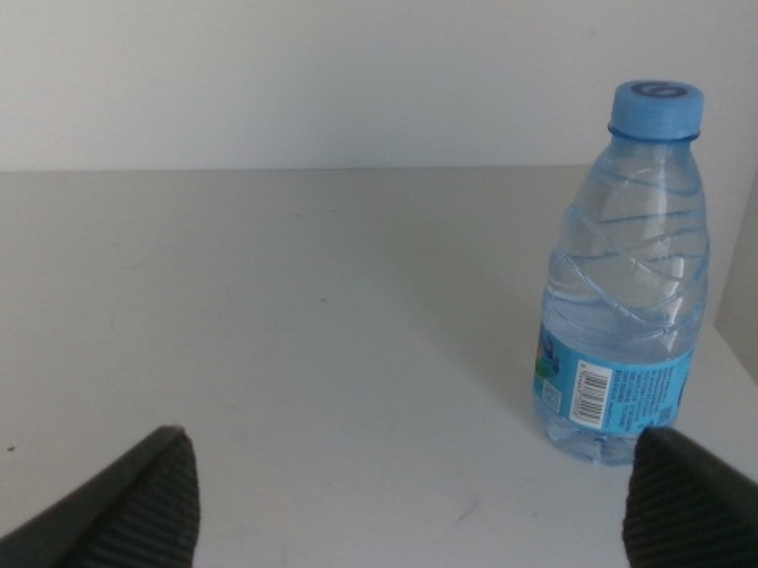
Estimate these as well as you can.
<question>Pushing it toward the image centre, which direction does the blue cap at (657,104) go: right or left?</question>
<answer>Left.</answer>
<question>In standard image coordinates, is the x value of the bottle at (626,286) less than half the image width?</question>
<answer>No.</answer>
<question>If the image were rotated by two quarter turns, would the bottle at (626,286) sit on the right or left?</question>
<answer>Left.</answer>
